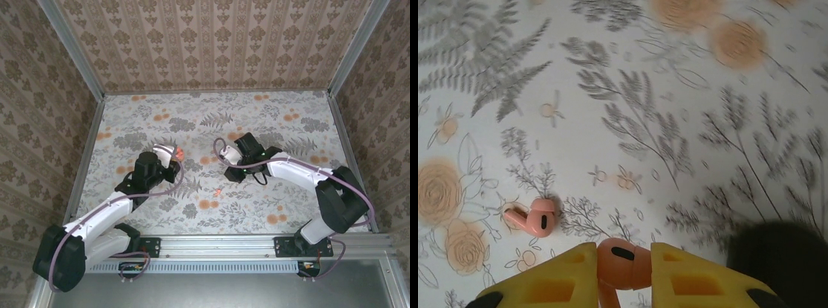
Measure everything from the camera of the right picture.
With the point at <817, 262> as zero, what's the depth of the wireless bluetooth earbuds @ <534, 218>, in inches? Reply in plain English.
The wireless bluetooth earbuds @ <534, 218> sits 1.2 in further back.
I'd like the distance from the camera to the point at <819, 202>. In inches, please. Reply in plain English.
5.8 in or so.
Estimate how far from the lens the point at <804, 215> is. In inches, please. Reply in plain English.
It's 5.8 in away.
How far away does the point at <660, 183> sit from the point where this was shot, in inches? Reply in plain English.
Roughly 6.3 in.
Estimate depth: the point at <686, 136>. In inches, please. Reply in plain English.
Roughly 6.3 in.
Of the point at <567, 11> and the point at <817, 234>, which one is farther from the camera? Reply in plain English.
Farther: the point at <567, 11>
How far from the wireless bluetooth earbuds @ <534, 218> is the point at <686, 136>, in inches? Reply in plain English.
My estimate is 3.7 in.
